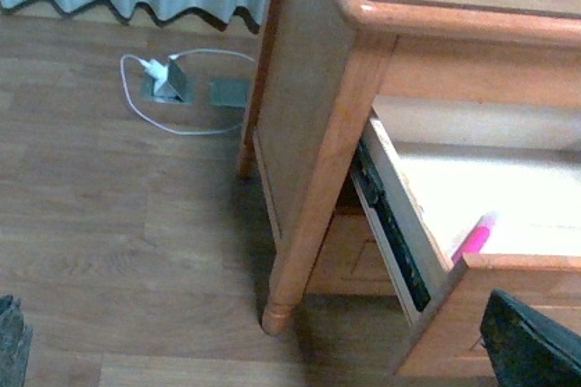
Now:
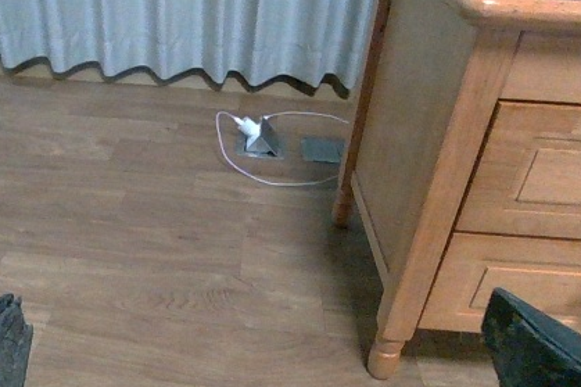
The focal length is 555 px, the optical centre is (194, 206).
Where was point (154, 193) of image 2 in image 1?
[57, 146]
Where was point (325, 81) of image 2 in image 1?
[236, 13]
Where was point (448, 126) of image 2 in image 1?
[329, 121]
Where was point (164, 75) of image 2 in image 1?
[67, 7]
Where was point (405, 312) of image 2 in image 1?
[293, 280]
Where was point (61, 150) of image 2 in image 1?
out of view
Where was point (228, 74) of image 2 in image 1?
[136, 6]
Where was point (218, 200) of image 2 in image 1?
[123, 152]
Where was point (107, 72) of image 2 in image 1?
[5, 3]
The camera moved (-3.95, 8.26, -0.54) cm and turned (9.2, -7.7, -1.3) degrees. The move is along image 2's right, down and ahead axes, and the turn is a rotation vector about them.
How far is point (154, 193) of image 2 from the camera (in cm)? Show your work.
Match in image 1: (57, 146)
Lens distortion: small
Corrected for the turn = (57, 146) rotated by (-9.2, 7.7, 1.3) degrees = (135, 234)
Disparity in y = 234 - 193 = 41 px
Pixels from centre = 234 - 206 = 28 px
Depth = (focal length · move down - pixels from centre · move ahead) / disparity = (555 · 8.26 - 28 · (-0.54)) / 41 = (4584.3 - (-15.12)) / 41 = 4599.42 / 41 = 112.2 cm
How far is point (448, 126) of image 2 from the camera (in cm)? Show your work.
Match in image 1: (329, 121)
Lens distortion: small
Corrected for the turn = (329, 121) rotated by (-9.2, 7.7, 1.3) degrees = (410, 213)
Disparity in y = 213 - 126 = 87 px
Pixels from centre = 213 - 206 = 7 px
Depth = (focal length · move down - pixels from centre · move ahead) / disparity = (555 · 8.26 - 7 · (-0.54)) / 87 = (4584.3 - (-3.78)) / 87 = 4588.08 / 87 = 52.7 cm
